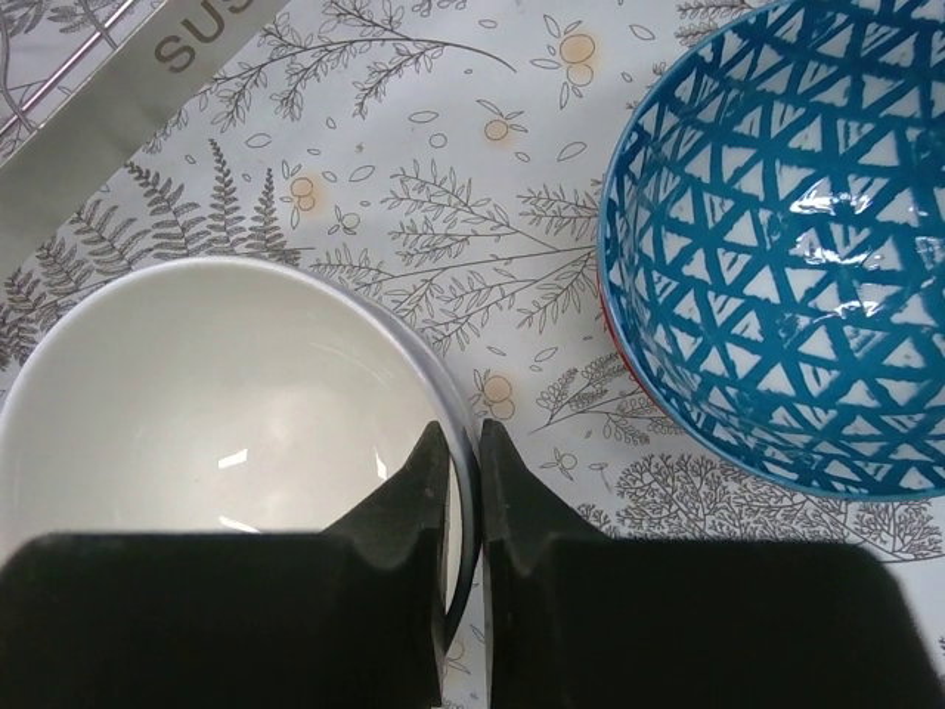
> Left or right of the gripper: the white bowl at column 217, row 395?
Left!
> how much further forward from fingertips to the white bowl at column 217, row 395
About 1.7 cm.
